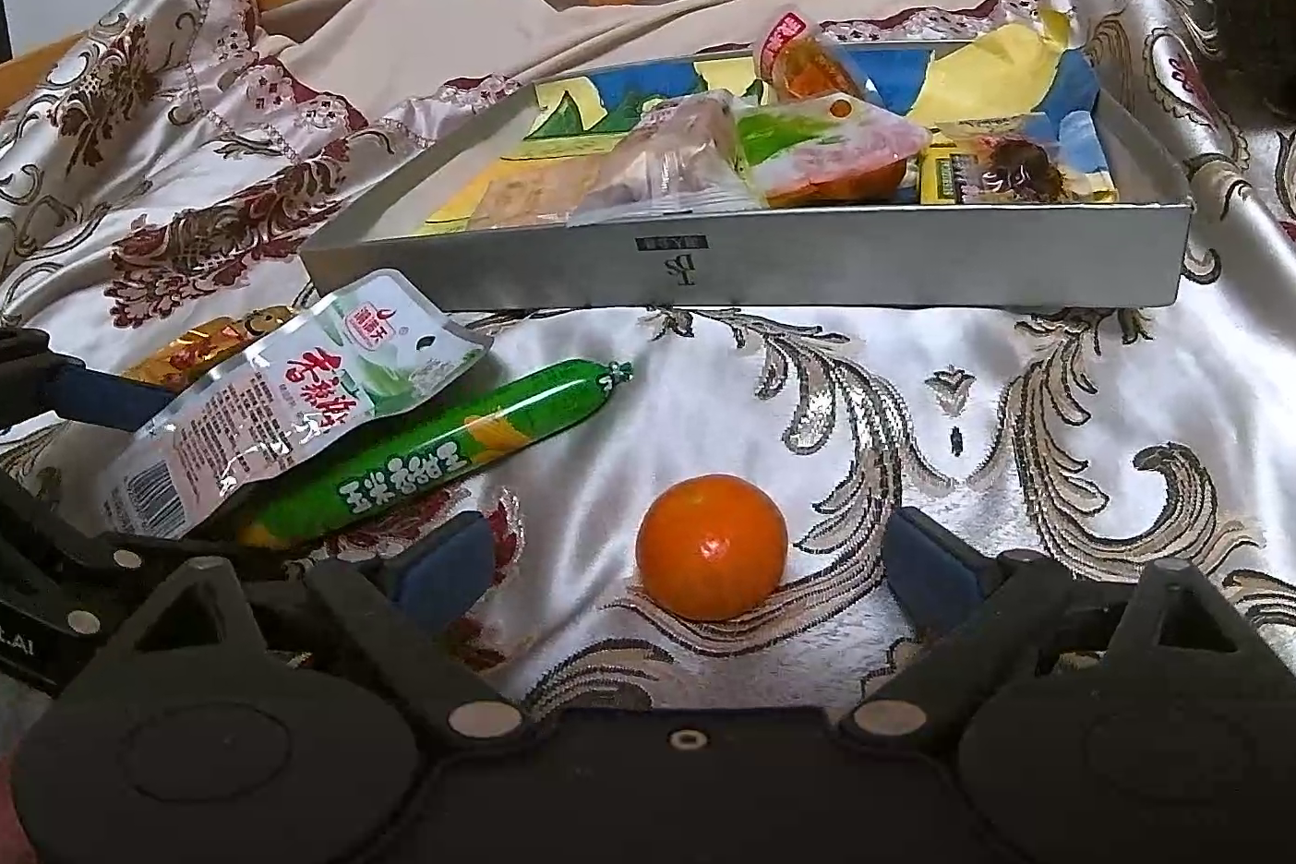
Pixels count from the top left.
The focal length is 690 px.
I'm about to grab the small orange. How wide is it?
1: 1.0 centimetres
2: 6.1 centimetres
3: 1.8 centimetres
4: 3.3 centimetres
4
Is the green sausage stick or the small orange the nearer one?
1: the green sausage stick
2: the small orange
2
